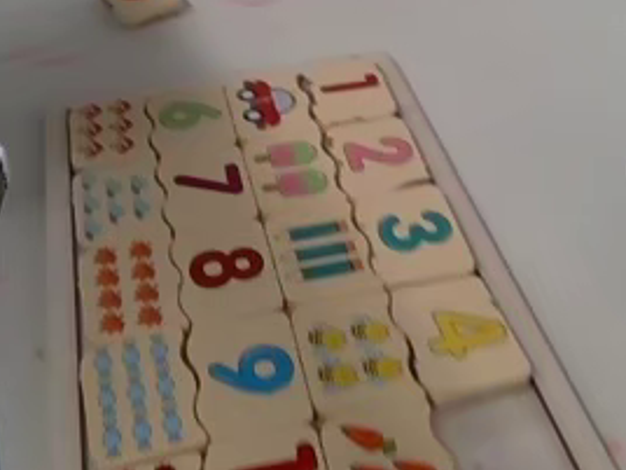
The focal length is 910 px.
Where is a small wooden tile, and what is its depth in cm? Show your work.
Position in the image: (416, 242)
Opposite edges: (372, 247), (456, 226)
Span in pixels = sqrt((456 - 372)**2 + (247 - 226)**2) = 87 px
Real span ~ 2.6 cm
Depth = focal length * real span / span in pixels = 910 * 2.6 / 87 = 27.2 cm
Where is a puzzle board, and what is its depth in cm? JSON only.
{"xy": [323, 440], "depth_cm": 21.5}
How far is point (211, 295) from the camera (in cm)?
25.3
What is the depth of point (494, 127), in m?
0.305
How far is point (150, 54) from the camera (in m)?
0.358
